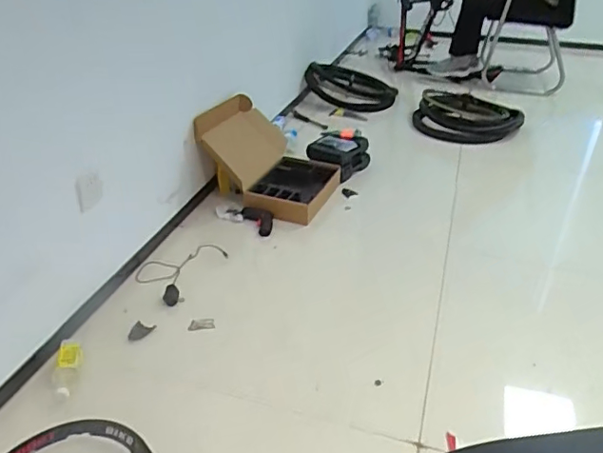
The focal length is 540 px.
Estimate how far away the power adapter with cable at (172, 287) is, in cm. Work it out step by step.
Endpoints: (163, 302), (222, 248)
Real size ≈ 25.7 cm
Size in pixels = sqrt((222 - 163)^2 + (302 - 248)^2) = 80 px
Depth = focal length * real size / size in pixels = 540 * 25.7 / 80 = 173.5 cm
